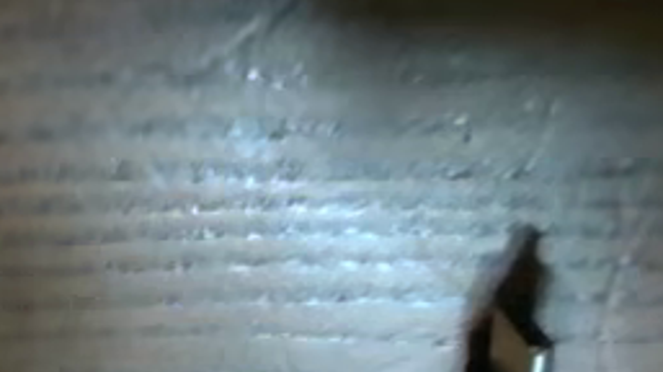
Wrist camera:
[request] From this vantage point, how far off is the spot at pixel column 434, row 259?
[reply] It's 6.7 cm away.
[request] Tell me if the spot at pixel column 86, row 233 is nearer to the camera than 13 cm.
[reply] yes
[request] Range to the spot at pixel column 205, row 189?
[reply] Estimated at 6.3 cm.
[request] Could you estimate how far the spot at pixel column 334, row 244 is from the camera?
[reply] Estimated at 6.6 cm.
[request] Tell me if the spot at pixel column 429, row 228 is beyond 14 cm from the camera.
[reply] no
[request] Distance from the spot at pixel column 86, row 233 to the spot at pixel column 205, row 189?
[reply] That's roughly 1.1 cm.
